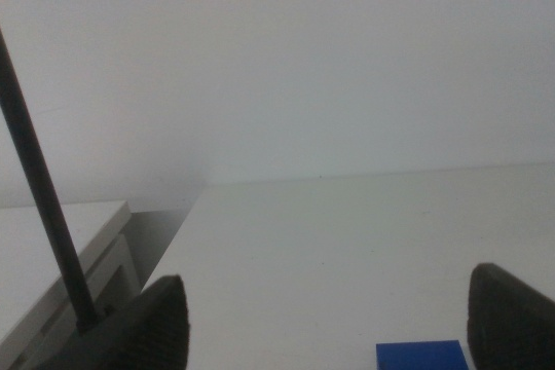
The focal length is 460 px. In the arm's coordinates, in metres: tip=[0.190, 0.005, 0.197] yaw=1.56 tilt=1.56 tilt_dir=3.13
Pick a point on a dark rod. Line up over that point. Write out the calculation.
Dark rod: pixel (0, 66)
Going straight down, the gripper lands: below the image
Error right in the image ≈ -0.244 m
Error up in the image ≈ 0.270 m
Image right, in the arm's axes = (cos(yaw), sin(yaw)) = (cos(1.56), sin(1.56)) = (0.011, 1.000)
Image up, in the arm's axes = (-sin(yaw), cos(yaw)) = (-1.000, 0.011)
Move = error right × image right + error up × image up = -0.244 × (0.011, 1.000) + 0.270 × (-1.000, 0.011) = (-0.273, -0.241) m
Goal = tip + move = (0.190, 0.005) + (-0.273, -0.241) = (-0.083, -0.236) m
Length of the move = √((-0.273)² + (-0.241)²) = 0.364 m
Already lined up (within 0.02 m)? 0.364 ≥ 0.02, so no
